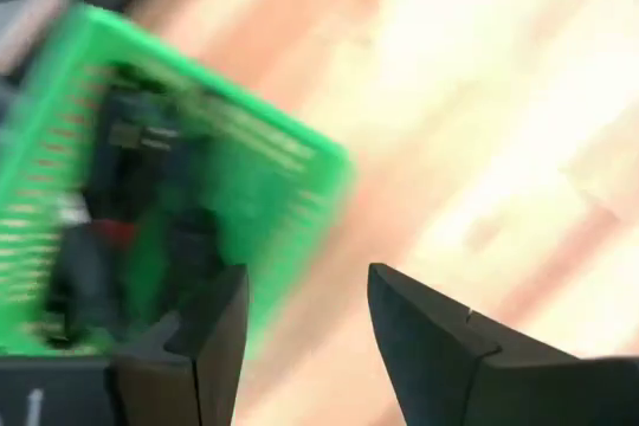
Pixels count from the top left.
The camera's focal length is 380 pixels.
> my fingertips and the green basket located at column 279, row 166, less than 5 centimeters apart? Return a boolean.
False
